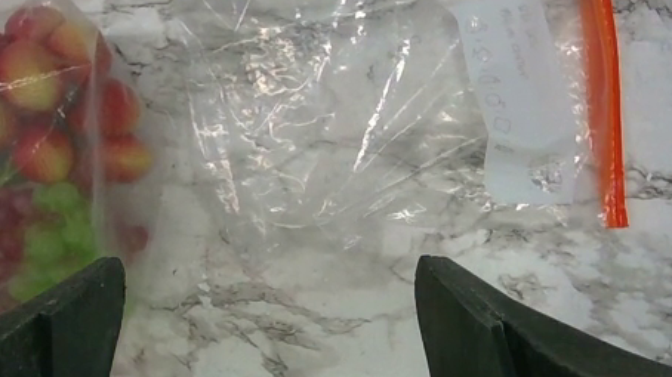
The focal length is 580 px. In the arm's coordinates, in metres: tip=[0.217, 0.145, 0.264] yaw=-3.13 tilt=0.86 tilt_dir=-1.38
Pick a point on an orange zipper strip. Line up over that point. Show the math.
Orange zipper strip: at (600, 42)
Where the gripper would land: (354, 209)
Gap right in the image ≈ 0.152 m
Gap up in the image ≈ 0.105 m
Image right, in the arm's axes = (cos(yaw), sin(yaw)) = (cos(-3.13), sin(-3.13)) = (-1.000, -0.012)
Image up, in the arm's axes = (-sin(yaw), cos(yaw)) = (0.012, -1.000)
Move = gap right × image right + gap up × image up = 0.152 × (-1.000, -0.012) + 0.105 × (0.012, -1.000) = (-0.151, -0.107) m
Target = tip + move = (0.217, 0.145) + (-0.151, -0.107) = (0.066, 0.038) m
Length of the move = √((-0.151)² + (-0.107)²) = 0.185 m
Lined up already (within 0.02 m)? 0.185 ≥ 0.02, so no
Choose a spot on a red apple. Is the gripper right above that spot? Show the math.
Red apple: at (28, 68)
Where the gripper would land: (354, 209)
Gap right in the image ≈ -0.164 m
Gap up in the image ≈ 0.082 m
Image right, in the arm's axes = (cos(yaw), sin(yaw)) = (cos(-3.13), sin(-3.13)) = (-1.000, -0.012)
Image up, in the arm's axes = (-sin(yaw), cos(yaw)) = (0.012, -1.000)
Move = gap right × image right + gap up × image up = -0.164 × (-1.000, -0.012) + 0.082 × (0.012, -1.000) = (0.165, -0.080) m
Target = tip + move = (0.217, 0.145) + (0.165, -0.080) = (0.382, 0.065) m
Length of the move = √(0.165² + (-0.080)²) = 0.183 m
Lined up (within 0.02 m)? 0.183 ≥ 0.02, so no
